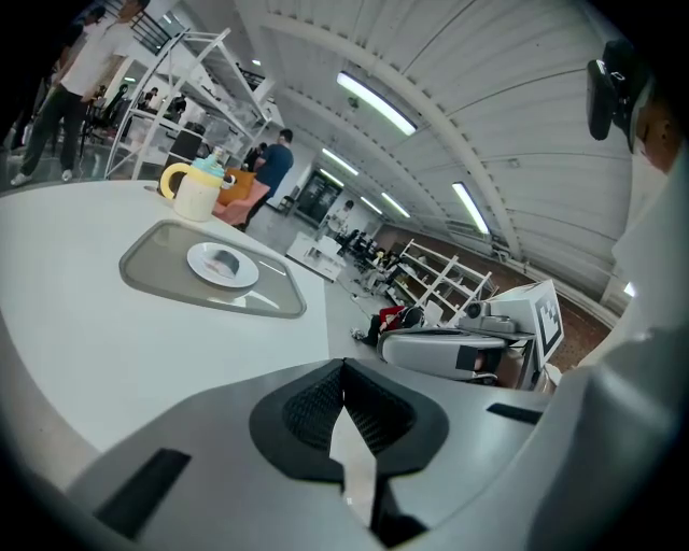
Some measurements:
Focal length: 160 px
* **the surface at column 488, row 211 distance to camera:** 231 cm.
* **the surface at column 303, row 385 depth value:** 7 cm.
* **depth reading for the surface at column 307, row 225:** 497 cm.
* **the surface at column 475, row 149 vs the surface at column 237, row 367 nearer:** The surface at column 237, row 367.
